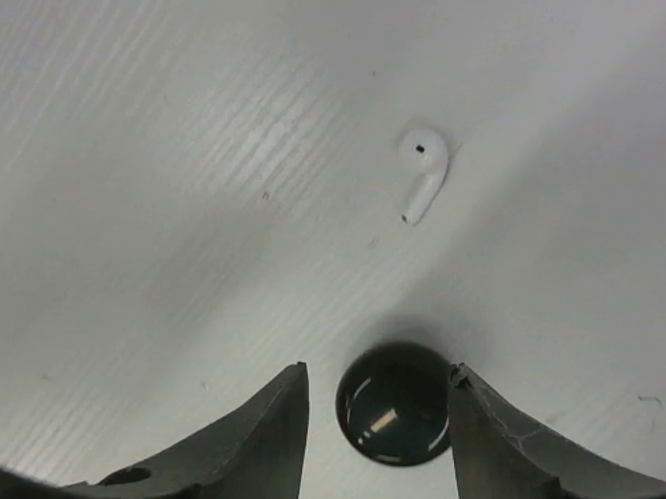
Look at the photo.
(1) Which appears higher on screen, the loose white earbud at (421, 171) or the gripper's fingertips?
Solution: In the picture, the loose white earbud at (421, 171) appears higher than the gripper's fingertips.
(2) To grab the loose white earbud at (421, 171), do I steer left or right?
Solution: Easy: right.
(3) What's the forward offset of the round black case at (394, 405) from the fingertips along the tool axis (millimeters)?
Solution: I'd say 16 mm.
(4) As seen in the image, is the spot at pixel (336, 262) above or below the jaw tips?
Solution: The spot at pixel (336, 262) appears above the jaw tips in the image.
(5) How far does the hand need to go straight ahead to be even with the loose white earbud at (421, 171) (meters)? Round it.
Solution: Roughly 0.08 m ahead of the tips.
